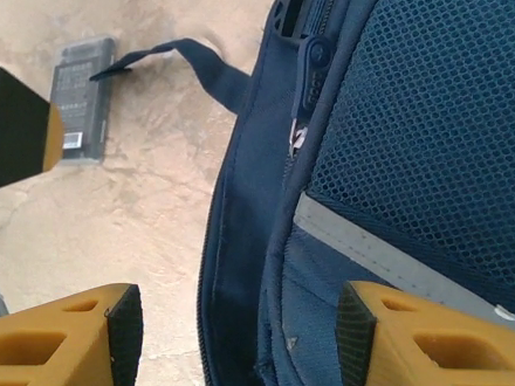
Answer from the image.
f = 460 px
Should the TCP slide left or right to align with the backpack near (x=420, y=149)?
right

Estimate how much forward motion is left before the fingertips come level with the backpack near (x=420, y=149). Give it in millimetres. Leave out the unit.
39

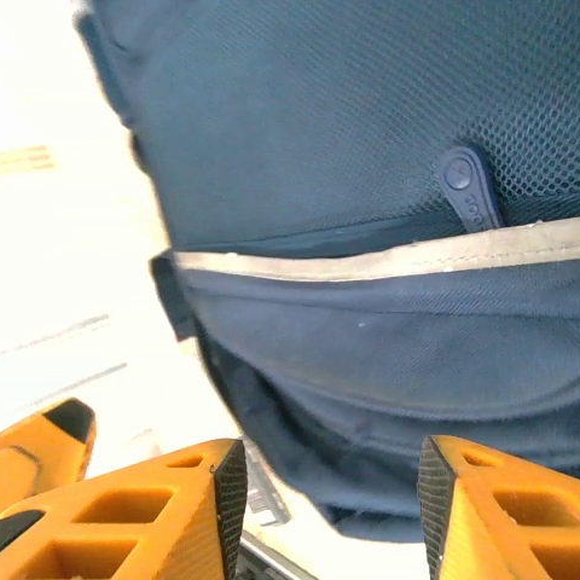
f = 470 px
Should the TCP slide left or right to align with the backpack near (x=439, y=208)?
right

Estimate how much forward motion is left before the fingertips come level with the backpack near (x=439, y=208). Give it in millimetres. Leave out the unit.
57

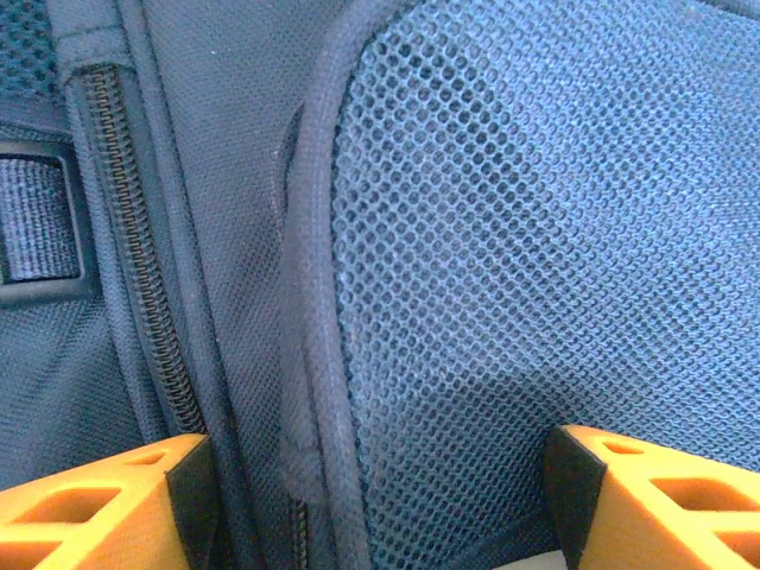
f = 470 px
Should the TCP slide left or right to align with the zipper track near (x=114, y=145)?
left

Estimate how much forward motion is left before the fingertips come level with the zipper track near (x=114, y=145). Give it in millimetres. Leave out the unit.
22

